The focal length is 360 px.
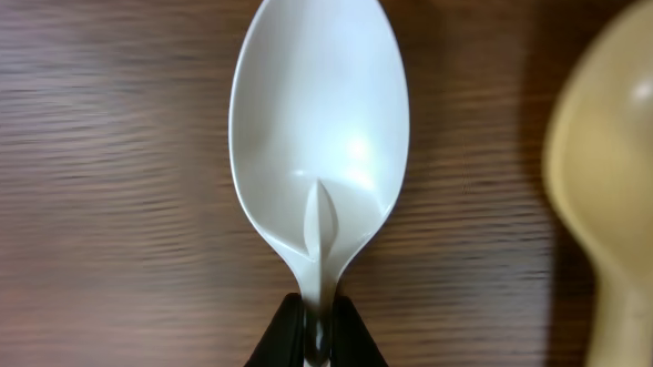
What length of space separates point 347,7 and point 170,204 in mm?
67

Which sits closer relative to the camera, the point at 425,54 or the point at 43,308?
the point at 425,54

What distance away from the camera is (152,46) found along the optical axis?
0.281 feet

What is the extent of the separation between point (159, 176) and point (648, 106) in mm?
112

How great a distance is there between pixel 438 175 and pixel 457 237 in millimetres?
18

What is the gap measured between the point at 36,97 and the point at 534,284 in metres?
0.140

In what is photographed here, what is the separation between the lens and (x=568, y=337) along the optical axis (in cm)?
10.0

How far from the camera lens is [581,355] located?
0.332ft

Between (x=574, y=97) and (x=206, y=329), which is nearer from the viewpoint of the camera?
(x=574, y=97)

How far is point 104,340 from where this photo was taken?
111 millimetres

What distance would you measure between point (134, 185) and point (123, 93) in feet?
0.080

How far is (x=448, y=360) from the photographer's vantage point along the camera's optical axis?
0.343ft

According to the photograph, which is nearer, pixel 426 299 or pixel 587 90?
pixel 587 90

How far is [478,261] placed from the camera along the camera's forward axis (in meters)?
0.096

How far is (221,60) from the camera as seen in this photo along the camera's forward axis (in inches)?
3.37

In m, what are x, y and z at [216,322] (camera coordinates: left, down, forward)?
(0.033, 0.041, 0.106)

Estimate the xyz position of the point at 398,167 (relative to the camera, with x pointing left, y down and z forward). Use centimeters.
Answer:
(-1.7, -0.4, 8.6)

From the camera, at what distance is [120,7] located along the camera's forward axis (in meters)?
0.084

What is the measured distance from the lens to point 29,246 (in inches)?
4.07

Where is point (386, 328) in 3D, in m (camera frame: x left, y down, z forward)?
(-0.017, 0.041, 0.103)

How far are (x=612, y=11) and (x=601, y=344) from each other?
77 mm
